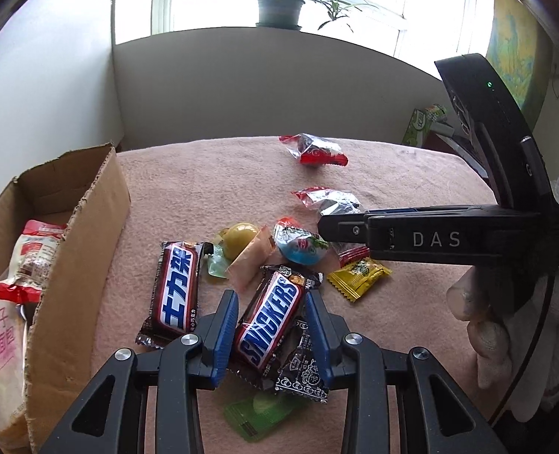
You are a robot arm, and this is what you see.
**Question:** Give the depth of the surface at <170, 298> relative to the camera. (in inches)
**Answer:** 4.4 in.

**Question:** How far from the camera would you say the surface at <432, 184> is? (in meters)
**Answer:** 0.279 m.

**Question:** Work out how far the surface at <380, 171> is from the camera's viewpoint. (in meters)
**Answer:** 0.273 m.

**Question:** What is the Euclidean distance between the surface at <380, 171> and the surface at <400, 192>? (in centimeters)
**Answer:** 4.4 cm.

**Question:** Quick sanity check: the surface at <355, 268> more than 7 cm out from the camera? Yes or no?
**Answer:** Yes.

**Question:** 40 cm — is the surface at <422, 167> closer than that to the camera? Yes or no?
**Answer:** Yes.

